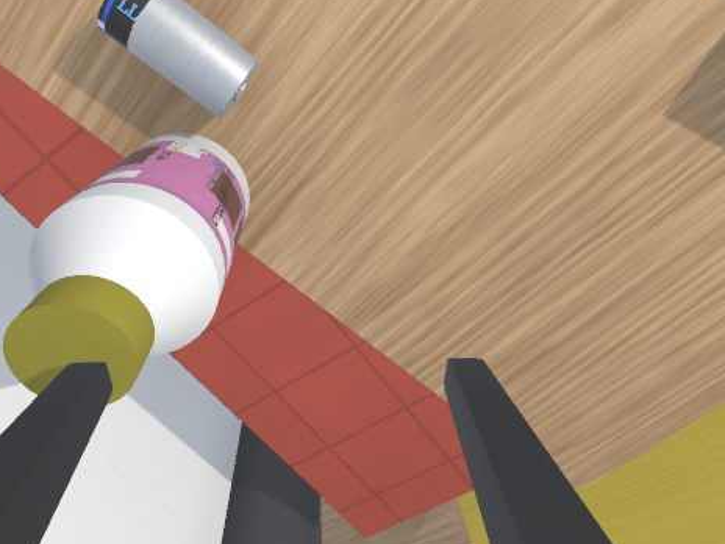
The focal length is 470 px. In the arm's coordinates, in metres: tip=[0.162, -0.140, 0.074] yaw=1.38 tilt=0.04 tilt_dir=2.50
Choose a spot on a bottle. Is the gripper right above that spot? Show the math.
Bottle: pixel (132, 263)
Where the gripper would land: (294, 193)
Error right in the image ~ -0.039 m
Error up in the image ~ 0.015 m (measured in the arm's xy plane; from this camera angle, the point appears below the landing spot)
Image right, in the arm's axes = (cos(yaw), sin(yaw)) = (cos(1.38), sin(1.38)) = (0.190, 0.982)
Image up, in the arm's axes = (-sin(yaw), cos(yaw)) = (-0.982, 0.190)
Move = error right * image right + error up * image up = -0.039 * (0.190, 0.982) + 0.015 * (-0.982, 0.190) = (-0.022, -0.035) m
Target = tip + move = (0.162, -0.140) + (-0.022, -0.035) = (0.140, -0.175) m
Distance to move = sqrt((-0.022)**2 + (-0.035)**2) = 0.041 m
Lined up (within 0.02 m)? 0.041 >= 0.02, so no
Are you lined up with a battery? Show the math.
Battery: pixel (175, 39)
Where the gripper would land: (294, 193)
Error right in the image ~ -0.038 m
Error up in the image ~ 0.064 m
Image right, in the arm's axes = (cos(yaw), sin(yaw)) = (cos(1.38), sin(1.38)) = (0.190, 0.982)
Image up, in the arm's axes = (-sin(yaw), cos(yaw)) = (-0.982, 0.190)
Move = error right * image right + error up * image up = -0.038 * (0.190, 0.982) + 0.064 * (-0.982, 0.190) = (-0.070, -0.025) m
Target = tip + move = (0.162, -0.140) + (-0.070, -0.025) = (0.092, -0.165) m
Distance to move = sqrt((-0.070)**2 + (-0.025)**2) = 0.074 m
Lined up (within 0.02 m)? 0.074 >= 0.02, so no
